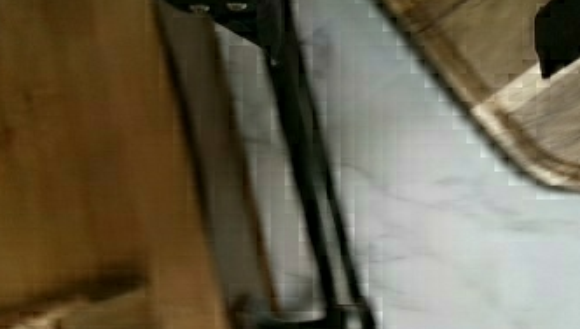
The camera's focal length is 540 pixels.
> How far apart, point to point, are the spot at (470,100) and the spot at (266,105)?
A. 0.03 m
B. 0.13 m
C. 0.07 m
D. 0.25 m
B
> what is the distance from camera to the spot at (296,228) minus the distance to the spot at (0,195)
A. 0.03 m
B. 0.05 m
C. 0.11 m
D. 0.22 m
C
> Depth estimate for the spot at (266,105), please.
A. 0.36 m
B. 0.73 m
A
